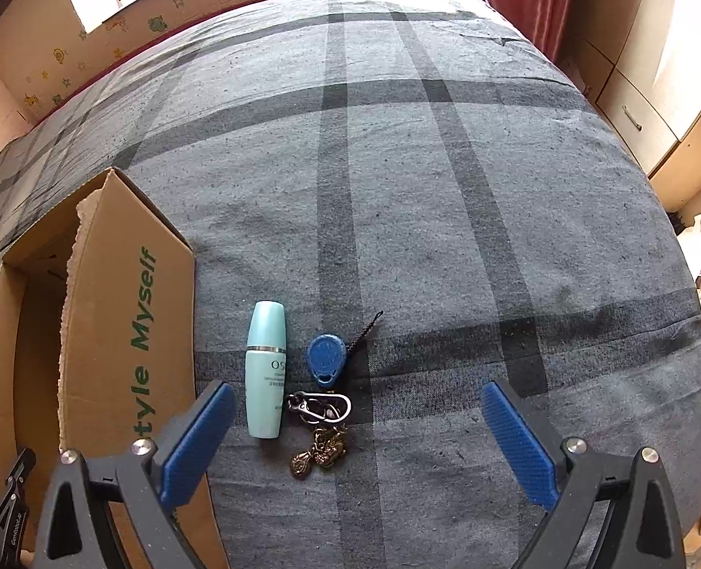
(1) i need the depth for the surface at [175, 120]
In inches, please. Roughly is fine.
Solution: Roughly 13in.
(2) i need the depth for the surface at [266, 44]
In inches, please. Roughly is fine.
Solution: Roughly 15in.
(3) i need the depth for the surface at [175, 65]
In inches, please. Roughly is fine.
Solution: Roughly 16in.
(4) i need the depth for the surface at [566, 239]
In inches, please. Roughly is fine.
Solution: Roughly 8in.
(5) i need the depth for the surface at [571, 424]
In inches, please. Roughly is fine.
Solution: Roughly 6in.
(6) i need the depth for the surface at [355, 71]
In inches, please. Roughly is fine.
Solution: Roughly 12in.
